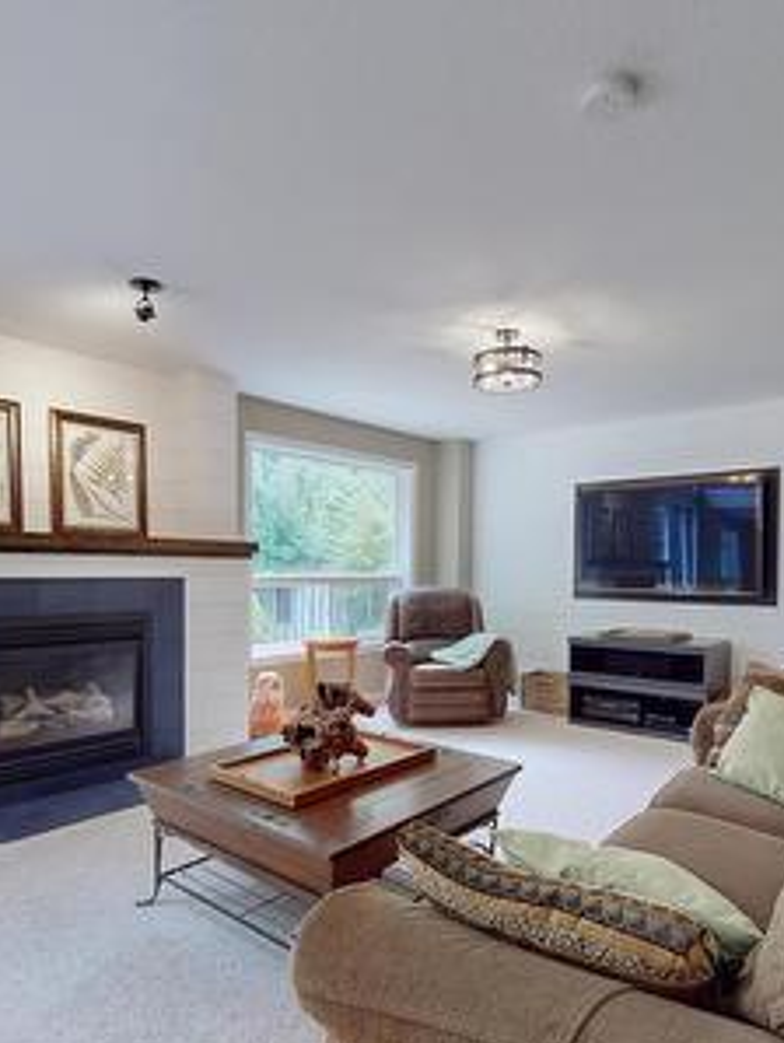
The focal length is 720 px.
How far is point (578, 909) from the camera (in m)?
0.861
